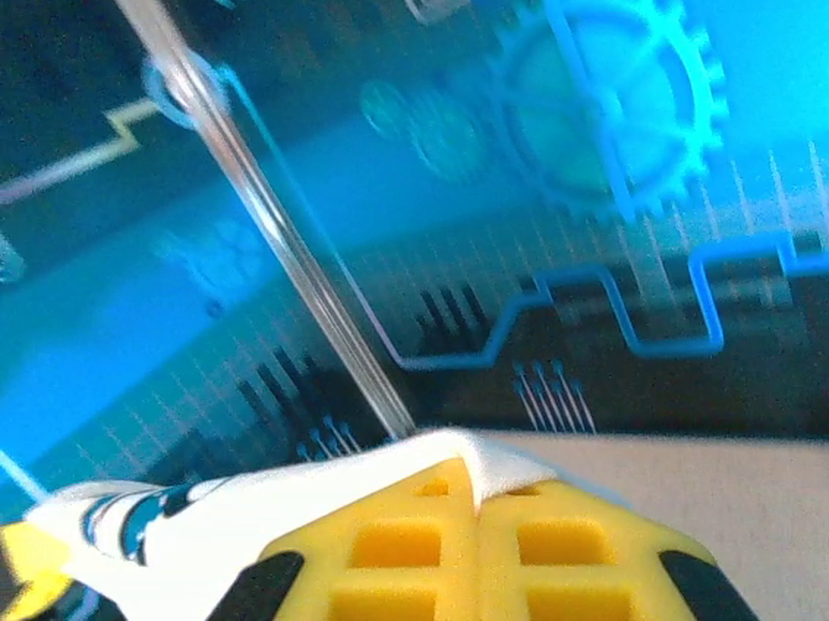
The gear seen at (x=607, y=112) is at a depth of 65 cm.
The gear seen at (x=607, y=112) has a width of 25 cm.
